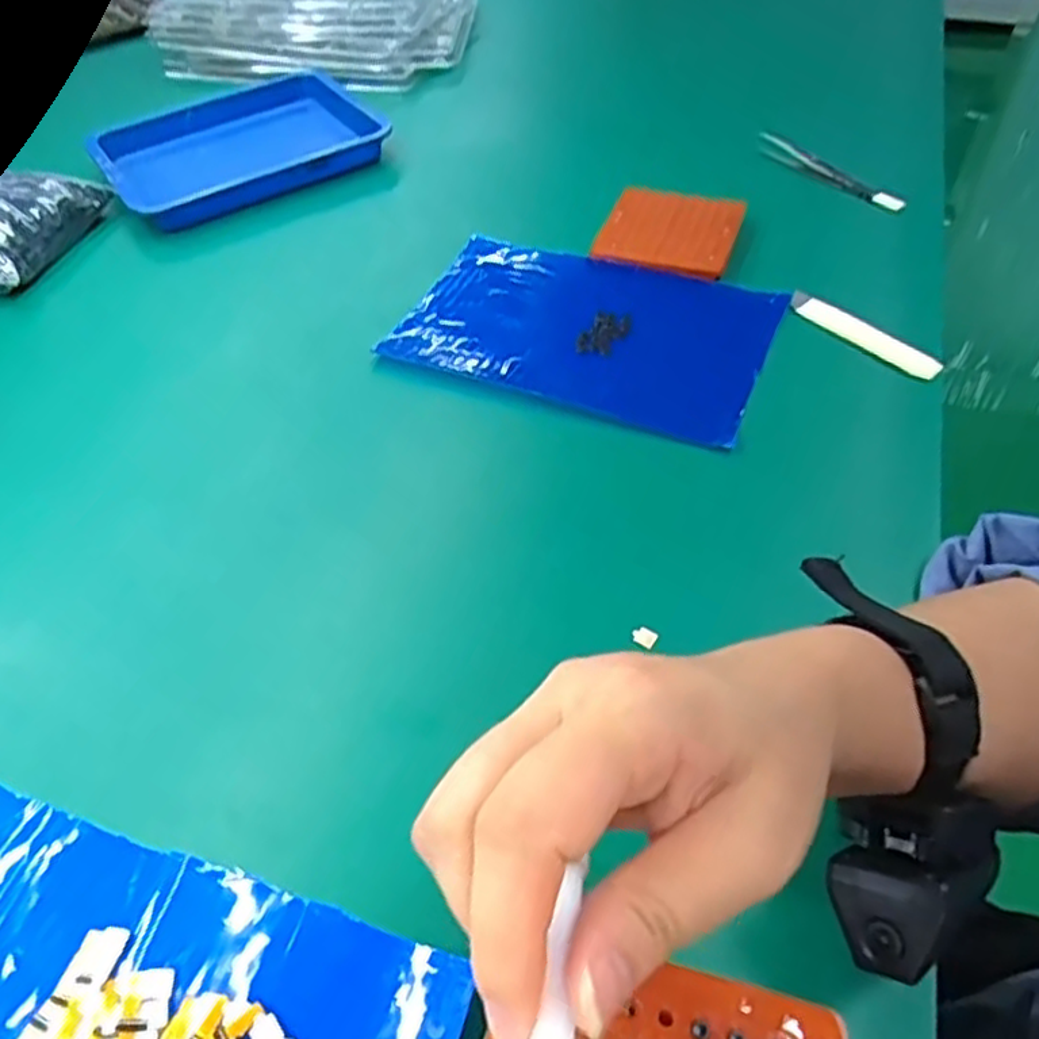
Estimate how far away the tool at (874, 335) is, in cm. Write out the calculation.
Edges: (792, 298), (937, 375)
True size across the line of sight ~ 9.8 cm
Apparent size = sqrt((937 - 792)**2 + (375 - 298)**2) = 164 px
Focal length ~ 800 px
Depth = focal length * true size / apparent size = 800 * 9.8 / 164 = 47.8 cm
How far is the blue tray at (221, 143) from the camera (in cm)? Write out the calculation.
Edges: (116, 194), (378, 115)
True size across the line of sight ~ 22.7 cm
Apparent size = sqrt((378 - 116)**2 + (194 - 115)**2) = 274 px
Depth = focal length * true size / apparent size = 800 * 22.7 / 274 = 66.3 cm
